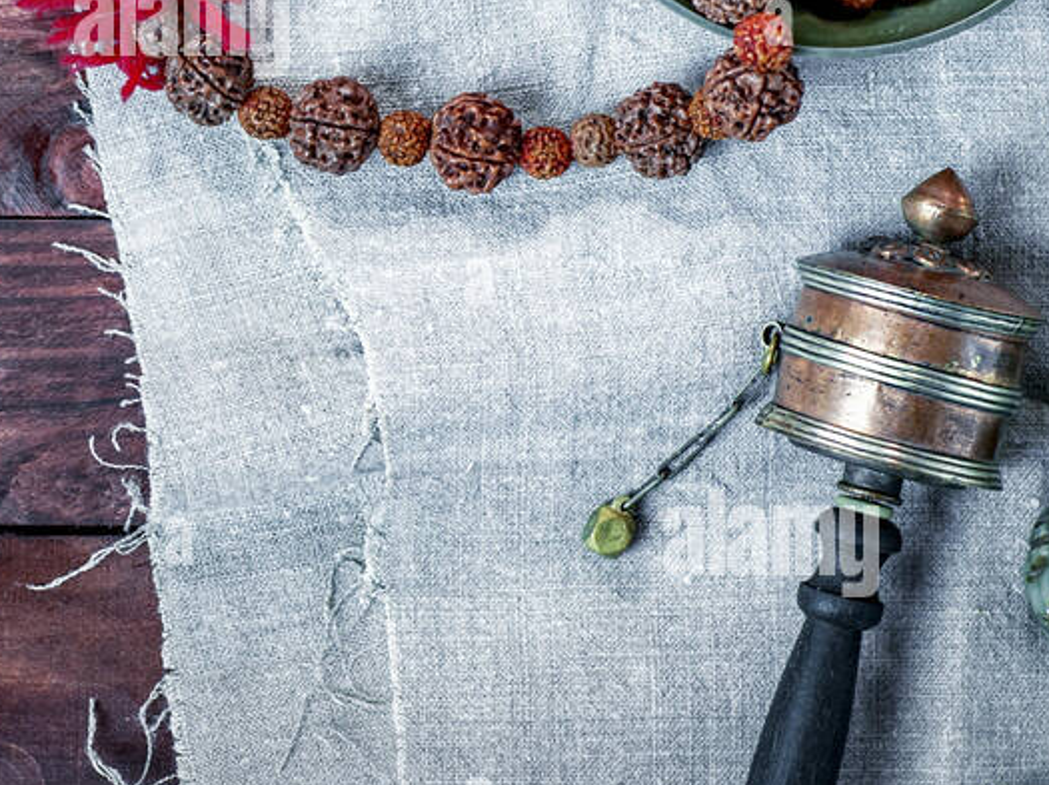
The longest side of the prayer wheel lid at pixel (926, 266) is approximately 0.049 m.
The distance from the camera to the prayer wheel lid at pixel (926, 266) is 0.491 m.
